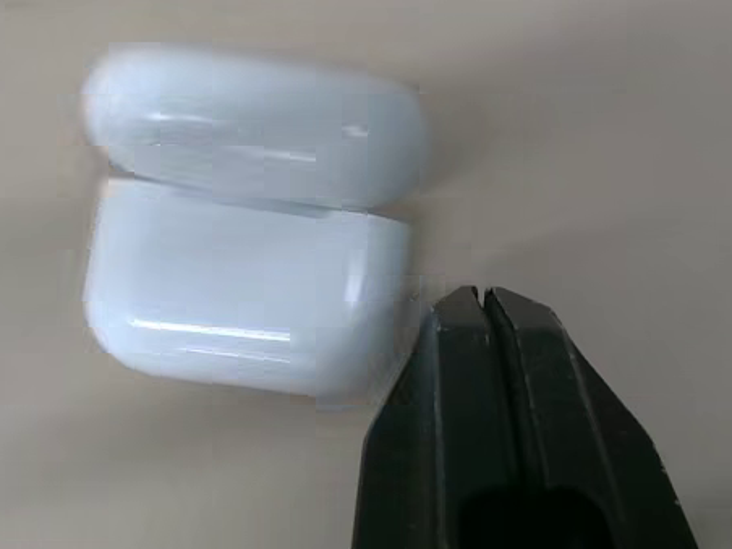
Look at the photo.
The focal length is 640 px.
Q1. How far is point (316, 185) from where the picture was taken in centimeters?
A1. 8.7 cm

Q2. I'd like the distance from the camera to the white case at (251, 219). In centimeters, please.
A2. 8.8 cm

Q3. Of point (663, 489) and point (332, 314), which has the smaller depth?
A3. point (663, 489)

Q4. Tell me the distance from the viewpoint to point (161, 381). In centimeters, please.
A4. 10.4 cm

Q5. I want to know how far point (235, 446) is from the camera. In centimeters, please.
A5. 10.0 cm

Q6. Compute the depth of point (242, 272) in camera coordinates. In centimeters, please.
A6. 8.7 cm

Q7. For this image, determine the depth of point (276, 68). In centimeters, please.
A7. 8.7 cm

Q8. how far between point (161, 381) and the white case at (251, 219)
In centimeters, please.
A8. 3.4 cm

